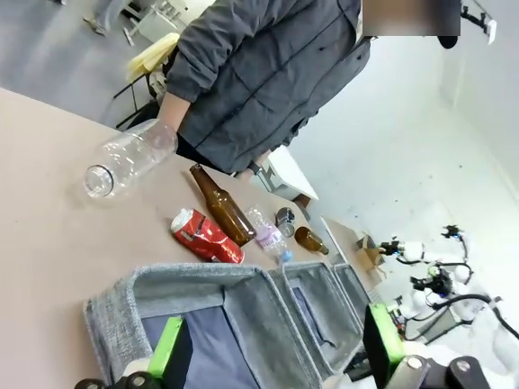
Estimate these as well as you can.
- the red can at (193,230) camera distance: 49.5 centimetres
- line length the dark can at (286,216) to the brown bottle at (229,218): 35.3 centimetres
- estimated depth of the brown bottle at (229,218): 62.1 centimetres
